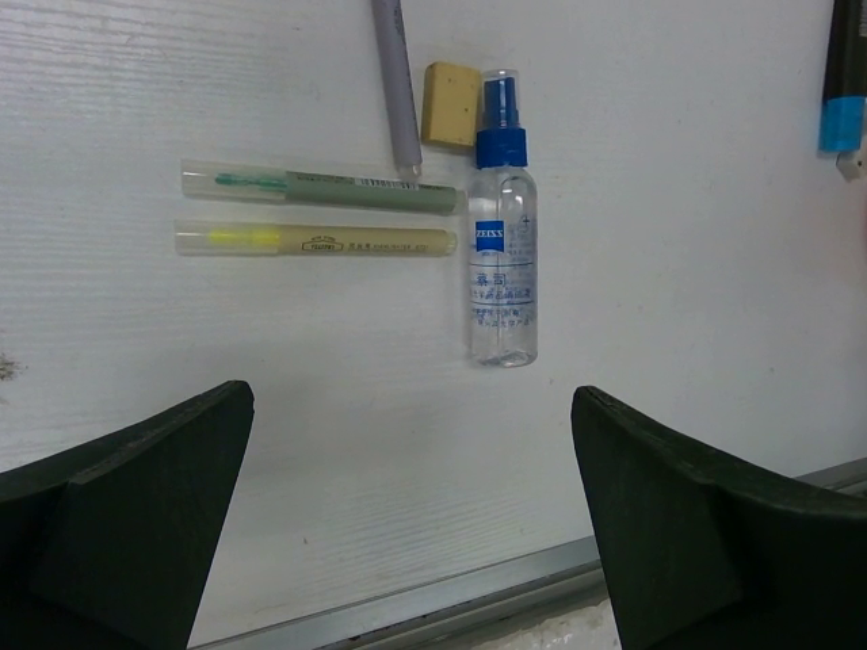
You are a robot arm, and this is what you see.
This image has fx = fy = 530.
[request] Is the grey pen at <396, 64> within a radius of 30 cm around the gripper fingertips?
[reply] yes
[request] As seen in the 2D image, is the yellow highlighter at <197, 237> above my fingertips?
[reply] yes
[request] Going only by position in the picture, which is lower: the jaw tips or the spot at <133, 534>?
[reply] the spot at <133, 534>
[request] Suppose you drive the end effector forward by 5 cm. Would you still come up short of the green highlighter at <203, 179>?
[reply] yes
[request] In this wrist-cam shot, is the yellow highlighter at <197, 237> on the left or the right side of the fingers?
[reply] left
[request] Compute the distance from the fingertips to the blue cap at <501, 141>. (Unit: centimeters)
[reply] 13.3 cm
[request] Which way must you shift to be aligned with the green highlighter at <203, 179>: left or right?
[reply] left
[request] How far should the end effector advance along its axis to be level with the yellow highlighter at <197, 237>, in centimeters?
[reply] 7.6 cm
